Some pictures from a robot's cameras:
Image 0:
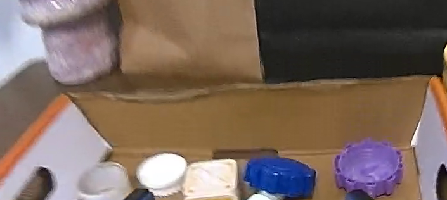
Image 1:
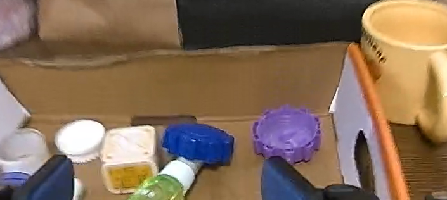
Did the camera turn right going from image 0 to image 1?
yes
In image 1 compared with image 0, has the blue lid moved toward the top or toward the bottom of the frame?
toward the top
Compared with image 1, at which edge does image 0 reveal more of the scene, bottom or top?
top
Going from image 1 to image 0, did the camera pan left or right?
left
